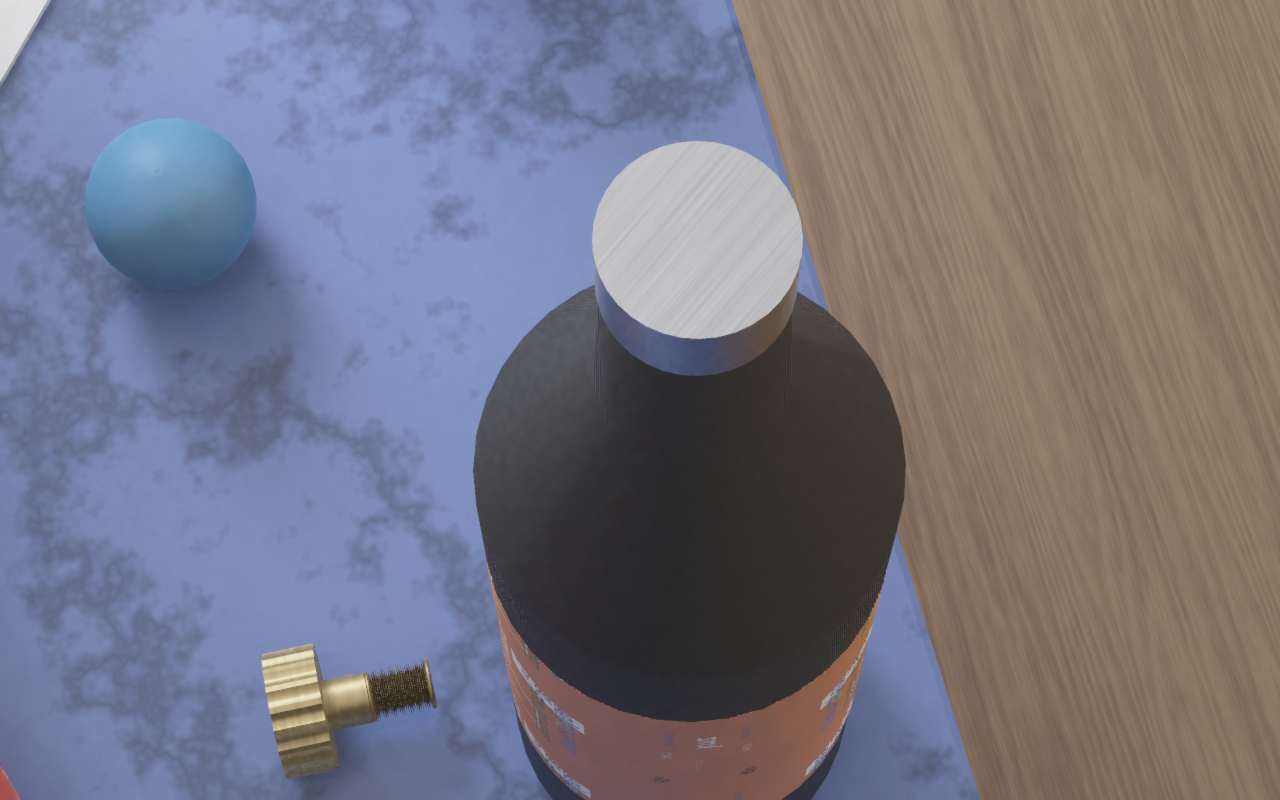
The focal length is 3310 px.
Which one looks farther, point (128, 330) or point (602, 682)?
point (128, 330)

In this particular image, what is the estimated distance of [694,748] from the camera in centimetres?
62.6

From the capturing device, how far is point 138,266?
2.498 feet

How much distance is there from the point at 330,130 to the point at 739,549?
0.287 meters

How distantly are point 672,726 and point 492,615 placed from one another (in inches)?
6.36

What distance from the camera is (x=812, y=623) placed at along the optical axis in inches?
22.33

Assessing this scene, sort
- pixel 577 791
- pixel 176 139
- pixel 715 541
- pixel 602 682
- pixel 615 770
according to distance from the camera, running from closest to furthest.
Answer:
pixel 715 541 < pixel 602 682 < pixel 615 770 < pixel 577 791 < pixel 176 139

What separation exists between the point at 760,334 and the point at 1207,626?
109.9 cm

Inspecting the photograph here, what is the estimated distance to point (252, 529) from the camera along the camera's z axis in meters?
0.770

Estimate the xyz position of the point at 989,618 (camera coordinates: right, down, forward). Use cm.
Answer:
(16.3, 10.2, 154.0)

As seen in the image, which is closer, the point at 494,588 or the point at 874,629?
the point at 494,588

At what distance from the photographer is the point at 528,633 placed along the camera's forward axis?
0.594 meters

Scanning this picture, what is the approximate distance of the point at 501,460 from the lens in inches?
22.35

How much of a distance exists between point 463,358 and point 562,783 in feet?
0.386

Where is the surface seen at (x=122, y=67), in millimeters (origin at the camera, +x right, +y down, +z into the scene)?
(-126, -81, 805)

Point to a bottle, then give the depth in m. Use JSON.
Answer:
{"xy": [688, 500], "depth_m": 0.532}

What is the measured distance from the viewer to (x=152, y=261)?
2.491 ft

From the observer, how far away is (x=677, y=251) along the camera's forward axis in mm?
470
